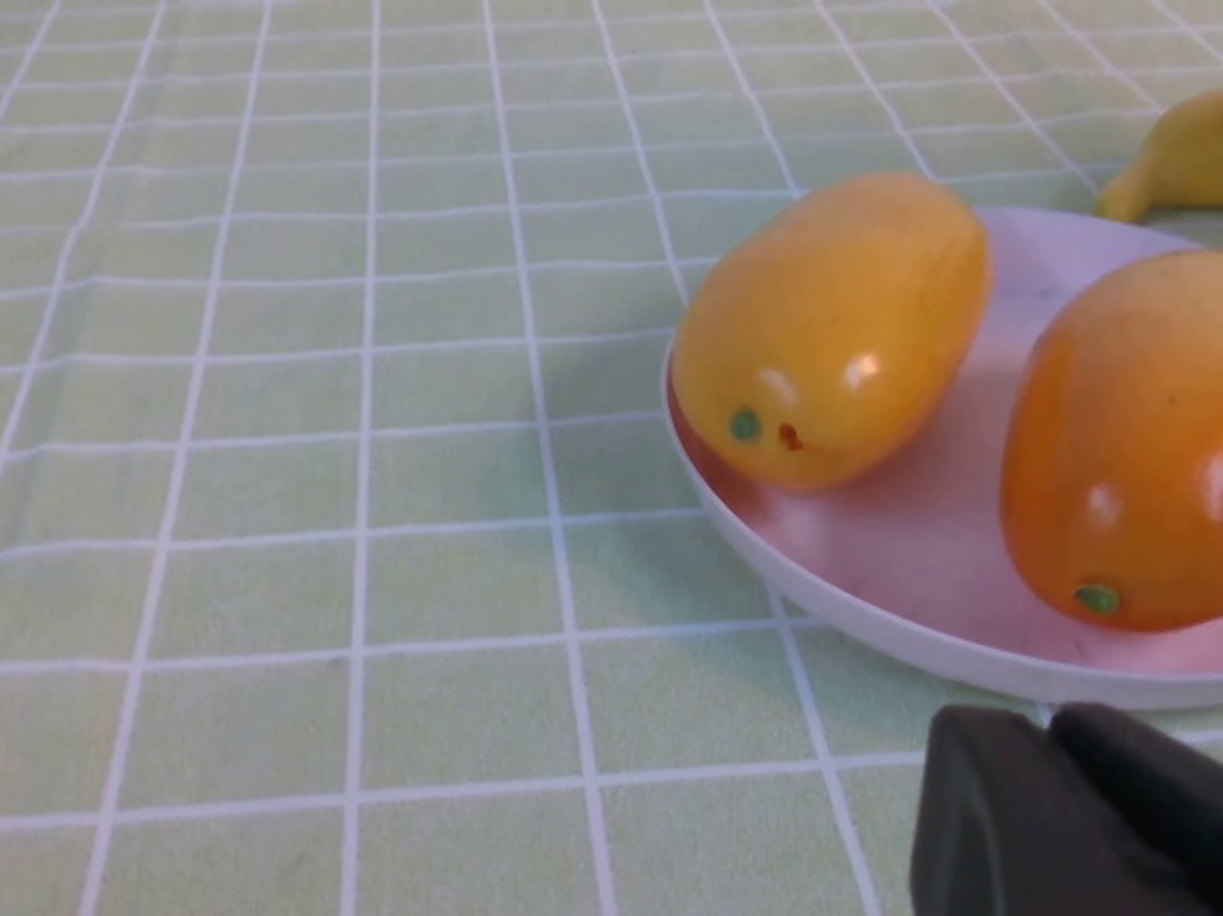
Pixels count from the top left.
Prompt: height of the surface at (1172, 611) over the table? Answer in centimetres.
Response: It's 3.5 centimeters up.

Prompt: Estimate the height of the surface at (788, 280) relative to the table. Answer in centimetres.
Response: It's 6.3 centimeters up.

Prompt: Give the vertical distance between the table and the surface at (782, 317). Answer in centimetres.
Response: It's 6.0 centimeters up.

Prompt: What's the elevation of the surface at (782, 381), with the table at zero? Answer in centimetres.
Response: It's 5.4 centimeters up.

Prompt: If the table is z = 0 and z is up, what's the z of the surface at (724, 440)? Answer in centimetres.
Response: Its height is 3.7 centimeters.

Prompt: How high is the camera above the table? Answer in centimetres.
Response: The camera is at 21.1 centimeters.

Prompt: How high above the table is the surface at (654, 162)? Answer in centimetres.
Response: It's 0.0 centimeters up.

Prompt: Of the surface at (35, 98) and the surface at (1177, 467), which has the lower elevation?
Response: It's the surface at (35, 98).

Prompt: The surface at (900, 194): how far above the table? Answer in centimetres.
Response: Its height is 6.0 centimeters.

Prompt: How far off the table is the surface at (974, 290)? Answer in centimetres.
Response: Its height is 4.9 centimeters.

